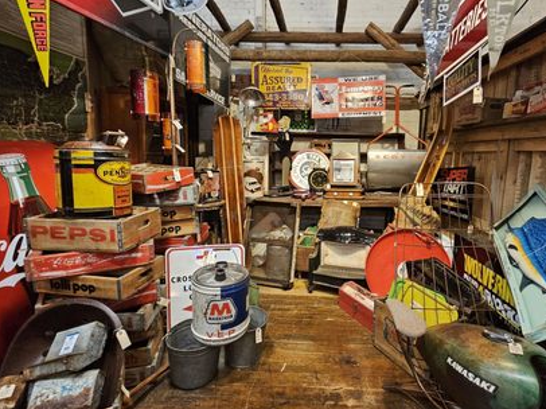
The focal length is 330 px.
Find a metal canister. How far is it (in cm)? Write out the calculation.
Pixel: (219, 303)
Edges: (217, 345), (223, 263)
Size in pixels = √((223 - 217)² + (345 - 263)²) = 82 px
Real size ≈ 33.6 cm
Depth = focal length × real size / size in pixels = 330 × 33.6 / 82 = 135.2 cm
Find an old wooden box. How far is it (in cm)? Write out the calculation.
Pixel: (93, 232)
Edges: (28, 236), (160, 226)
Size in pixels = √((160 - 28)² + (236 - 226)²) = 132 px
Real size ≈ 49.0 cm
Depth = focal length × real size / size in pixels = 330 × 49.0 / 132 = 122.5 cm
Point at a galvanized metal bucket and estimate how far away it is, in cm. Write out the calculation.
Pixel: (190, 358)
Edges: (176, 324), (201, 386)
Size in pixels = √((201 - 176)² + (386 - 324)²) = 67 px
Real size ≈ 27.5 cm
Depth = focal length × real size / size in pixels = 330 × 27.5 / 67 = 135.4 cm
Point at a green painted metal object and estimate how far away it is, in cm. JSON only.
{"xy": [496, 376], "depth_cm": 93.2}
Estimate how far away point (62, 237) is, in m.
1.23
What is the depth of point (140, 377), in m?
1.40
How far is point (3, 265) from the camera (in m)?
1.29
